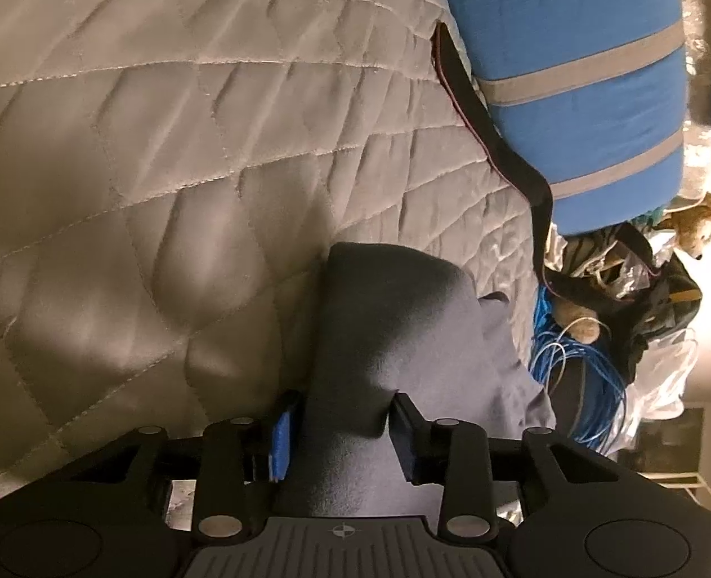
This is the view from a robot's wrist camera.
Where in the image do you see the grey garment, and how far from the camera (in metres)?
(x=380, y=321), 0.148m
Point to the quilted bedspread.
(x=120, y=152)
